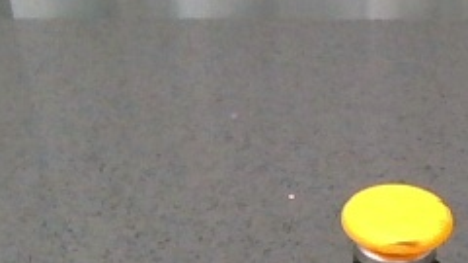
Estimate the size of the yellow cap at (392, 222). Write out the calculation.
Actual span ≈ 3.8 cm
Edge pixels: (342, 222), (453, 222)
Span in the image = 453 - 342 = 111 px
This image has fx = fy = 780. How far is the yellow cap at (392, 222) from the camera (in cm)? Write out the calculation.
Depth = focal length · actual span / span in the image = 780 · 3.8 / 111 = 26.7 cm
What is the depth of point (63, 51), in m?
0.598
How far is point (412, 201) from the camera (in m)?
0.277
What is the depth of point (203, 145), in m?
0.466
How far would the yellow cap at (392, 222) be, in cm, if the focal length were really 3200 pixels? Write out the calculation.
Depth = focal length · actual span / span in the image = 3200 · 3.8 / 111 = 109.5 cm
